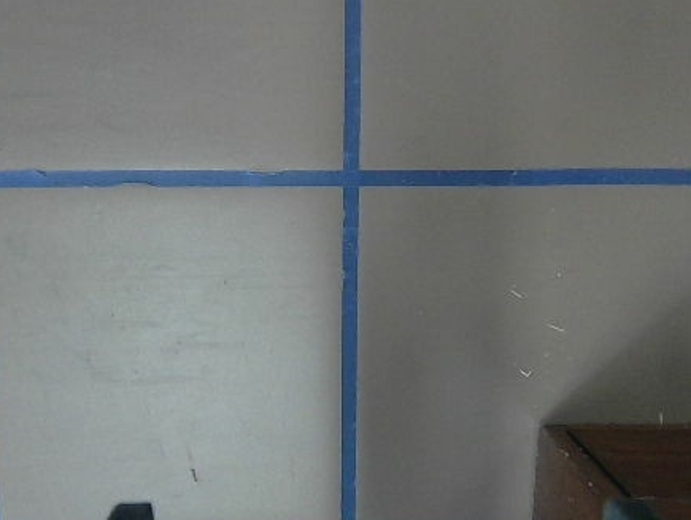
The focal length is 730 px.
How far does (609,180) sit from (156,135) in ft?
0.90

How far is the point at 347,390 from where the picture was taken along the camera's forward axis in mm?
464

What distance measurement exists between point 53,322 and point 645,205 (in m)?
0.37

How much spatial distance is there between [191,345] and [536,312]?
21.7 centimetres

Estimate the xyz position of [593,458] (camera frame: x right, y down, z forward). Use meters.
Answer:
(0.143, 0.115, 0.423)

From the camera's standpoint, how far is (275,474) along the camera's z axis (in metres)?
0.47

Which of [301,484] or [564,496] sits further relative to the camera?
[301,484]

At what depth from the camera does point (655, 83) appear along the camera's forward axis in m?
0.45

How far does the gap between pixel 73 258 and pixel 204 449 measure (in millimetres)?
145

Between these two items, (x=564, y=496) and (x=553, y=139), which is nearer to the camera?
(x=564, y=496)

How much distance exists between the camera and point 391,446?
469 millimetres

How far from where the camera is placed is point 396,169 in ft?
1.48

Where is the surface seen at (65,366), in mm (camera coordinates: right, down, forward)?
(-176, 67, 455)

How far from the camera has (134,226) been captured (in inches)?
17.61

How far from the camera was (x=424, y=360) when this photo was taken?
464mm

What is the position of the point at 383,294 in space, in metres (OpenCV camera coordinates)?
(0.024, 0.022, 0.459)

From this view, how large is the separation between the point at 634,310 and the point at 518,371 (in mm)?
81

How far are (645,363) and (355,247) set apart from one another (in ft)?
0.66

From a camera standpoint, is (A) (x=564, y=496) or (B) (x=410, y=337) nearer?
(A) (x=564, y=496)

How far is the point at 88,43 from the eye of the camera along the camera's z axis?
0.43 metres

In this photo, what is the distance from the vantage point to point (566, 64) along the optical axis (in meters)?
0.45
